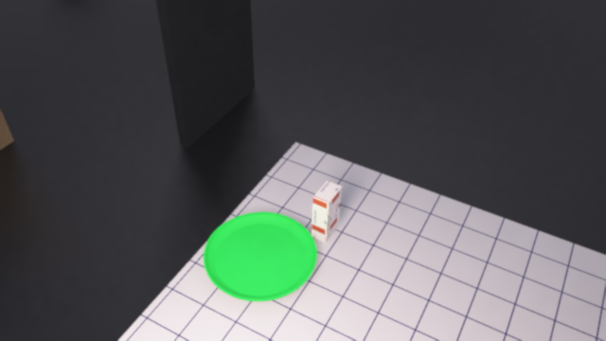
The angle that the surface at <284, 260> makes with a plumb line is 90°.
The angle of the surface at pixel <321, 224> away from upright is 0°.
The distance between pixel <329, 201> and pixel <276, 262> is 13.4 cm.
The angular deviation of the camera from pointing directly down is 48°.
